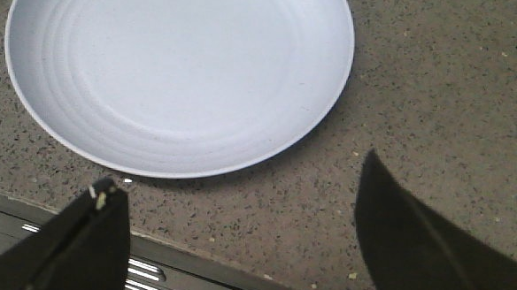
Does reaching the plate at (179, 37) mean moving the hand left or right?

left

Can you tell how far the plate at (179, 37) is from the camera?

32.0 centimeters

